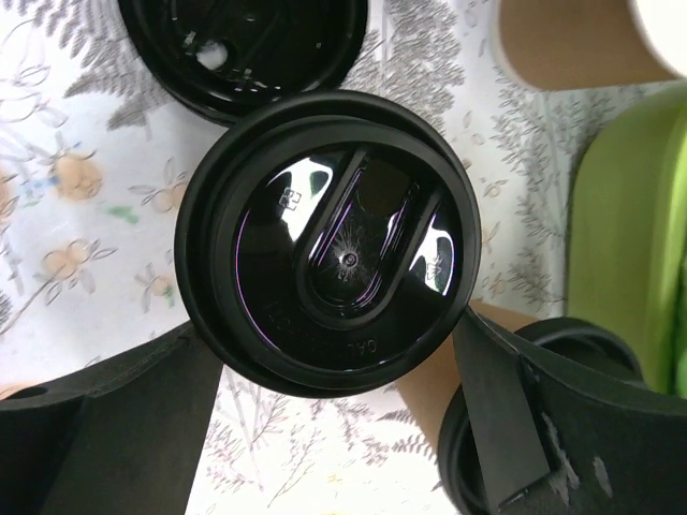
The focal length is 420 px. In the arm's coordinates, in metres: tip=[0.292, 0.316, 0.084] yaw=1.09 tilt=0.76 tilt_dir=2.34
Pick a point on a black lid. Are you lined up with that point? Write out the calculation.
Black lid: pixel (334, 241)
Where the gripper would land, going straight down: (340, 316)
Offset right in the picture: about -0.009 m
Offset up in the picture: about 0.029 m
Picture right, in the arm's axes = (cos(yaw), sin(yaw)) = (cos(1.09), sin(1.09)) = (0.462, 0.887)
Picture up, in the arm's axes = (-sin(yaw), cos(yaw)) = (-0.887, 0.462)
Move = offset right * picture right + offset up * picture up = -0.009 * (0.462, 0.887) + 0.029 * (-0.887, 0.462) = (-0.030, 0.005) m
Target = tip + move = (0.292, 0.316) + (-0.030, 0.005) = (0.262, 0.321) m
Distance to move = sqrt((-0.030)^2 + 0.005^2) = 0.030 m
Lined up (within 0.02 m)? 0.030 >= 0.02, so no
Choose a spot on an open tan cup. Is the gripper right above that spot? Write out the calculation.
Open tan cup: pixel (569, 43)
Where the gripper would land, going straight down: (340, 316)
Offset right in the picture: about 0.114 m
Offset up in the picture: about 0.110 m
Picture right, in the arm's axes = (cos(yaw), sin(yaw)) = (cos(1.09), sin(1.09)) = (0.462, 0.887)
Picture up, in the arm's axes = (-sin(yaw), cos(yaw)) = (-0.887, 0.462)
Move = offset right * picture right + offset up * picture up = 0.114 * (0.462, 0.887) + 0.110 * (-0.887, 0.462) = (-0.045, 0.152) m
Target = tip + move = (0.292, 0.316) + (-0.045, 0.152) = (0.247, 0.468) m
Distance to move = sqrt((-0.045)^2 + 0.152^2) = 0.159 m
Lined up (within 0.02 m)? 0.159 >= 0.02, so no
